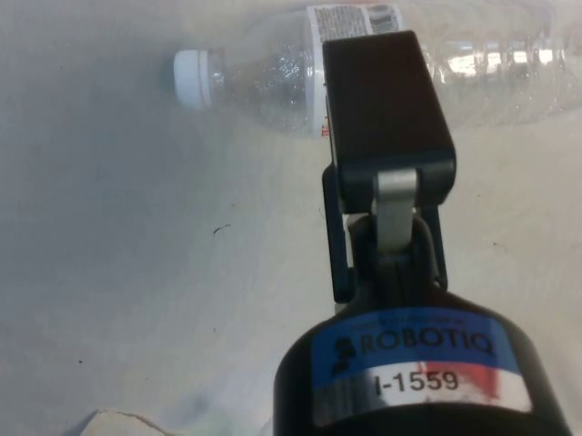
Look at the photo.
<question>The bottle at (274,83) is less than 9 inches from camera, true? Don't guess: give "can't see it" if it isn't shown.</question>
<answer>No.</answer>
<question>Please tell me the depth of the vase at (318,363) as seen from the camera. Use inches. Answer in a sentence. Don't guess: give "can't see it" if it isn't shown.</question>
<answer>can't see it</answer>
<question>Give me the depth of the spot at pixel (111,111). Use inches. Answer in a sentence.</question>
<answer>The depth of the spot at pixel (111,111) is 13.8 inches.</answer>
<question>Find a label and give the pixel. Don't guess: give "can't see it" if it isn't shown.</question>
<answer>(354,14)</answer>
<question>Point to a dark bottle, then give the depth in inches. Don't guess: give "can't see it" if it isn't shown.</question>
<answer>can't see it</answer>
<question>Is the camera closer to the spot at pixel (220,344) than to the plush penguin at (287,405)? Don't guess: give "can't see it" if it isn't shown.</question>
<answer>can't see it</answer>
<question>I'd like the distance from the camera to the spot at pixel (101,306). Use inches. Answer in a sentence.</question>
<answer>The estimated depth of the spot at pixel (101,306) from the camera is 18.6 inches.</answer>
